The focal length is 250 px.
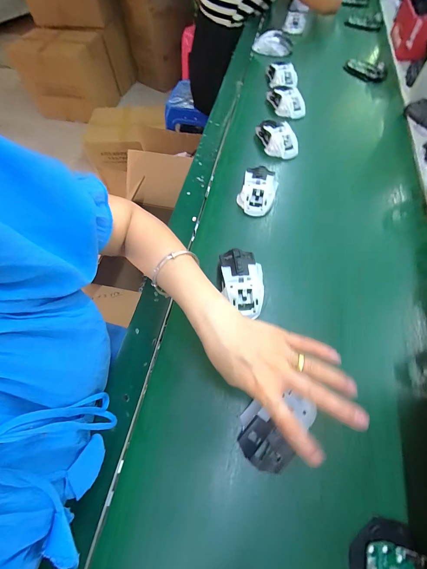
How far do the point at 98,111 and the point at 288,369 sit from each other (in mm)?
1844

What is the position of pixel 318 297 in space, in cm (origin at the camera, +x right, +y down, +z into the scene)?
(24.8, 3.1, 60.1)

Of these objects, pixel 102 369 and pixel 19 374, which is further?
pixel 102 369

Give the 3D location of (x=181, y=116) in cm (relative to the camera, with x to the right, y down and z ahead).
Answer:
(-14.6, -75.9, 115.1)

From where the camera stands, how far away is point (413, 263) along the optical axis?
0.474m

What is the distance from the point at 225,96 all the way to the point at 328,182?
339 mm

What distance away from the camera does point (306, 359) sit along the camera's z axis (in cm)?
25.5

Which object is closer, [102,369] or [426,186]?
[102,369]

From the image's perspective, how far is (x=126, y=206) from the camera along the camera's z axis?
32.3 centimetres

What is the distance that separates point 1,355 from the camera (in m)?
0.175

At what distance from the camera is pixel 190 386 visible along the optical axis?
0.358m

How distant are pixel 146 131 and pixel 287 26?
2.311 ft

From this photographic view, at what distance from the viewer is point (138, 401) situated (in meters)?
0.322

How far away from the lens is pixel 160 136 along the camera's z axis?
117.8 centimetres

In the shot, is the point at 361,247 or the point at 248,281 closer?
the point at 248,281

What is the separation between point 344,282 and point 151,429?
1.603ft

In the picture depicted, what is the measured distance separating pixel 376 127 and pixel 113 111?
140.0 cm

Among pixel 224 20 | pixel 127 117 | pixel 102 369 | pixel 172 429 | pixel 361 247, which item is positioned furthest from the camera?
pixel 127 117

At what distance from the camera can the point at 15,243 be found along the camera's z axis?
0.166 m

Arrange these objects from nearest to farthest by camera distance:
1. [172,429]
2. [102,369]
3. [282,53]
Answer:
[102,369], [172,429], [282,53]

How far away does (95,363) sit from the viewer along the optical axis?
0.254m

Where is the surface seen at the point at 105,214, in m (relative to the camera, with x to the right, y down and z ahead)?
(-0.117, -0.076, 0.275)

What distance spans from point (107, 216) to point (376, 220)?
520mm
